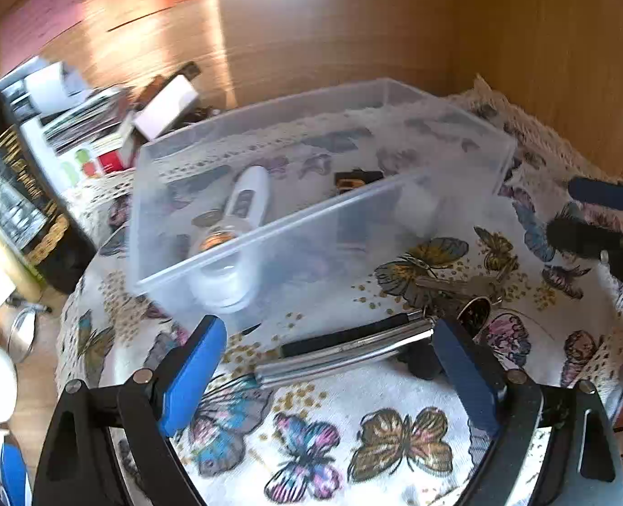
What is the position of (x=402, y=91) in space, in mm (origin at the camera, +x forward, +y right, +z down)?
(233, 88, -160)

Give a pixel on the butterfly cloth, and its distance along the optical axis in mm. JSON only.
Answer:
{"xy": [375, 444], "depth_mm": 112}

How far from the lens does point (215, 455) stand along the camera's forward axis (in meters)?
0.111

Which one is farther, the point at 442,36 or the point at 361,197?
the point at 442,36

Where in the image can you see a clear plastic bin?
[257,231]

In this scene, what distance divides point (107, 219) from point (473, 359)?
31.2 centimetres

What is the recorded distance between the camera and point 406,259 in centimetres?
18.2

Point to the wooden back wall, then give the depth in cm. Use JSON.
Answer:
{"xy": [329, 40], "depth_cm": 30.0}

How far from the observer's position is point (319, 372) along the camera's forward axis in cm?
13.5

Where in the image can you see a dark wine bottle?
[16, 203]

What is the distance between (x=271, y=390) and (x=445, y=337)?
94 mm

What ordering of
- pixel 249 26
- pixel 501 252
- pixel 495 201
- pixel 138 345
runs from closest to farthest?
pixel 138 345 → pixel 501 252 → pixel 495 201 → pixel 249 26

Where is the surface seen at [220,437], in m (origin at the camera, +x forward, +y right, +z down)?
(0.118, -0.049, 0.097)

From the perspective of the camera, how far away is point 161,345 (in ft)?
0.499

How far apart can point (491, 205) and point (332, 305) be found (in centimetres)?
17.2

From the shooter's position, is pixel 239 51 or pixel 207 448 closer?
pixel 207 448

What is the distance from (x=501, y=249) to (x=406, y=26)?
1.202ft

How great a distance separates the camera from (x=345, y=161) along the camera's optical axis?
0.268 metres

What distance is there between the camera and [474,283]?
164 millimetres

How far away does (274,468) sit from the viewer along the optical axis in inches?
4.23

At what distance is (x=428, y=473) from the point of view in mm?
96
